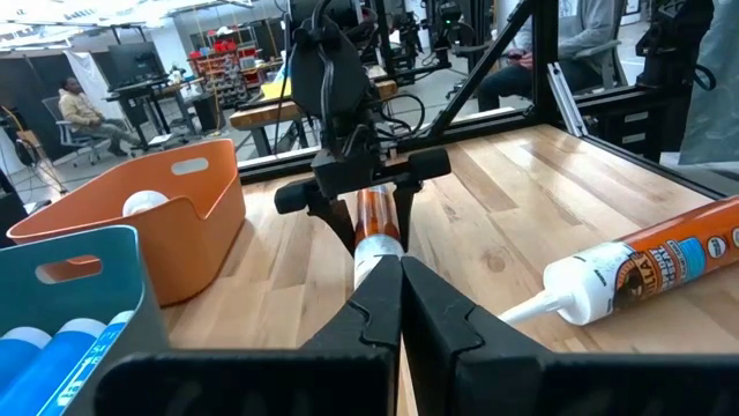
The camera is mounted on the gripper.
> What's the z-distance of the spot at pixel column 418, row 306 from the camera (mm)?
79 millimeters
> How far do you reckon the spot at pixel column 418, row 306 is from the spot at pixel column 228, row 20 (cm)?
496.9 centimeters
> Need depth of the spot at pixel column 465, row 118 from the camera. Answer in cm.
79.4 centimeters
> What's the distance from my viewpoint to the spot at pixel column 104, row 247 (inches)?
13.6 inches
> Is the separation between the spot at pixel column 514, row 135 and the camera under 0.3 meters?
no
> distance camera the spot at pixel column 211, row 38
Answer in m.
4.248 meters
